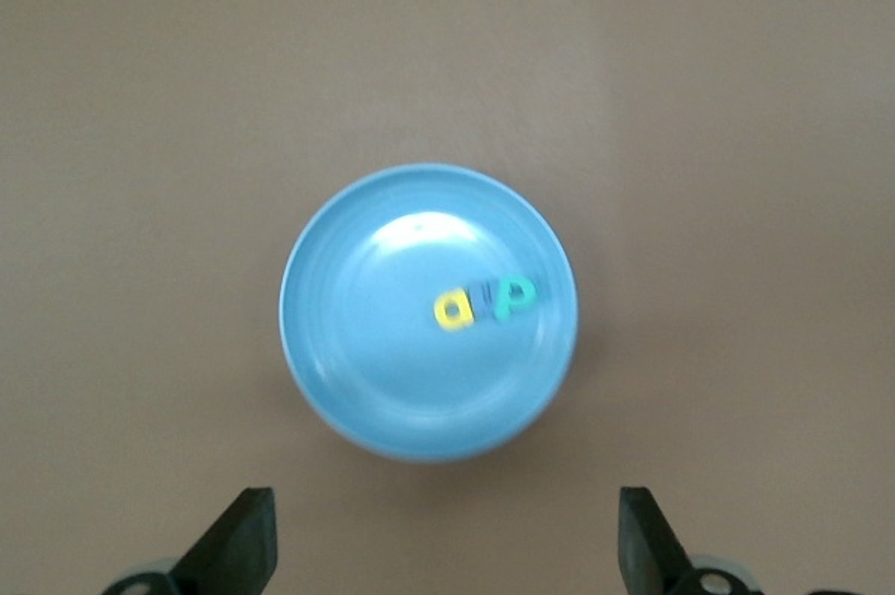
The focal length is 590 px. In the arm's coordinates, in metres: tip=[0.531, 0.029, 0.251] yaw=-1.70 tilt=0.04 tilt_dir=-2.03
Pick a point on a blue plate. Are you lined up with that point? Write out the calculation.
Blue plate: at (429, 302)
Where the gripper would land: (457, 333)
Error right in the picture ≈ -0.019 m
Error up in the picture ≈ 0.022 m
Picture right, in the arm's axes = (cos(yaw), sin(yaw)) = (cos(-1.70), sin(-1.70)) = (-0.129, -0.992)
Picture up, in the arm's axes = (-sin(yaw), cos(yaw)) = (0.992, -0.129)
Move = error right × picture right + error up × picture up = -0.019 × (-0.129, -0.992) + 0.022 × (0.992, -0.129) = (0.024, 0.016) m
Target = tip + move = (0.531, 0.029) + (0.024, 0.016) = (0.555, 0.045) m
Length of the move = √(0.024² + 0.016²) = 0.029 m
Lined up (within 0.02 m)? 0.029 ≥ 0.02, so no
